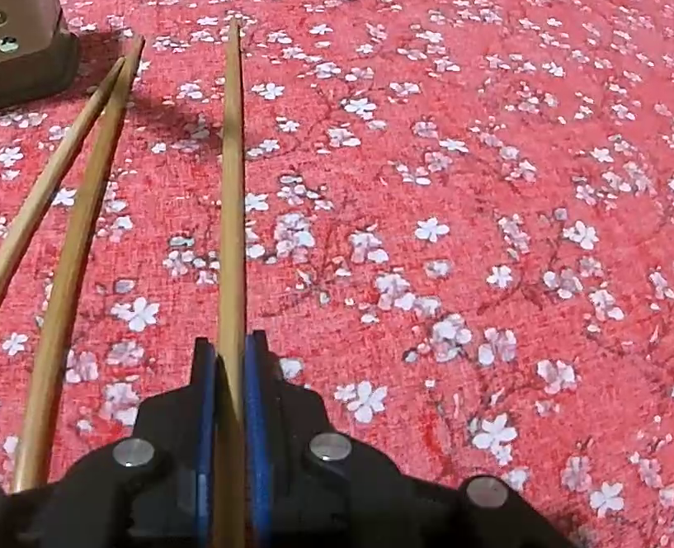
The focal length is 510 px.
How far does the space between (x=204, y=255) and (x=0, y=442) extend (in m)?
0.083

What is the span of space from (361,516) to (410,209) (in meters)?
0.113

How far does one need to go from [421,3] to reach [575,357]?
21.3cm

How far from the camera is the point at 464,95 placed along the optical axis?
0.206 meters

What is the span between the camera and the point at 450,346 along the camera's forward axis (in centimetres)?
13.8

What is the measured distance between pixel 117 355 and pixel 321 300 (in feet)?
0.195

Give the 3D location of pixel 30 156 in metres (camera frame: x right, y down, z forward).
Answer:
(-0.123, -0.047, 0.174)

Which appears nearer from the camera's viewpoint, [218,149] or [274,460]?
[274,460]

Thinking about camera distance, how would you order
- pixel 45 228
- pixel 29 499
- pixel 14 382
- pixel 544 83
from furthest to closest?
pixel 544 83 → pixel 45 228 → pixel 14 382 → pixel 29 499

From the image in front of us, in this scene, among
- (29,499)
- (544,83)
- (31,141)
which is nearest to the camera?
(29,499)

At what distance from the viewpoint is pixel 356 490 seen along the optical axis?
76mm

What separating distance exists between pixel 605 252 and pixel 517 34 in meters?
0.149

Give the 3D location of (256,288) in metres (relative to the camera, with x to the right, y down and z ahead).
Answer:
(-0.023, 0.004, 0.145)

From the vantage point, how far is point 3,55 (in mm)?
174

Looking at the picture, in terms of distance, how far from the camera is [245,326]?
13.7 cm

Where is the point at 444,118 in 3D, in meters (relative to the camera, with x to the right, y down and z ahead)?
(0.045, -0.061, 0.195)

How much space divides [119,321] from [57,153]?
8.0 cm

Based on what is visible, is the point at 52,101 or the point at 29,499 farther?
the point at 52,101

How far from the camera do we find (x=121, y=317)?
13.6 cm

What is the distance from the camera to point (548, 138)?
0.193 m

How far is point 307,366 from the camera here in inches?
5.22

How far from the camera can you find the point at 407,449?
0.121 metres

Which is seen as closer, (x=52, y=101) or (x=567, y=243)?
(x=567, y=243)
